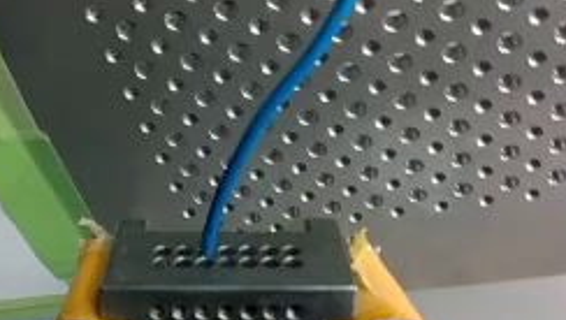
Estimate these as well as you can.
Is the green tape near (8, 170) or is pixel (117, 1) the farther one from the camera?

The green tape near (8, 170).

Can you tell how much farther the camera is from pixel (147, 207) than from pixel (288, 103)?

0.047 metres.

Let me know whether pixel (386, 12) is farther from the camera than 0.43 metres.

No.

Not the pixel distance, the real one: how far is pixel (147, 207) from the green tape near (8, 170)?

0.070 metres.

